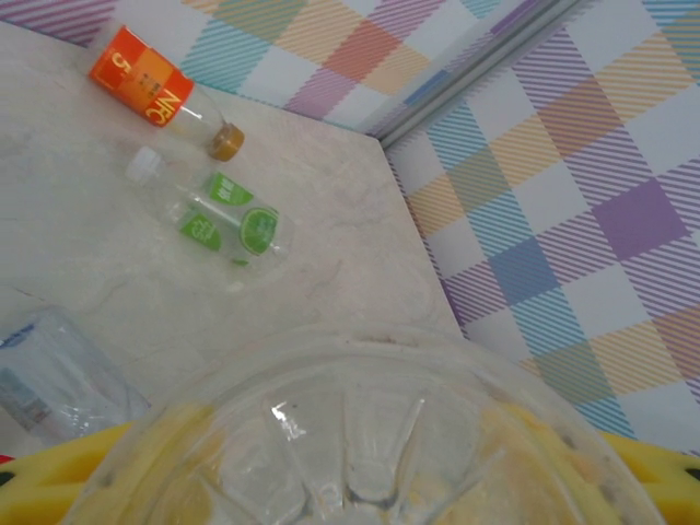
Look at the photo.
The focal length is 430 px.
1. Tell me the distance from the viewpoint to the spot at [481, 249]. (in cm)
74.0 cm
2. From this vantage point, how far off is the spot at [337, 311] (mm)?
521 mm
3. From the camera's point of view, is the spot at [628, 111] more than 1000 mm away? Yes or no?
No
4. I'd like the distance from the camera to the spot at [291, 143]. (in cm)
60.4 cm
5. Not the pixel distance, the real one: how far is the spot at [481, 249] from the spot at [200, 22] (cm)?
53.7 cm
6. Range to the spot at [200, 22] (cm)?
46.2 cm
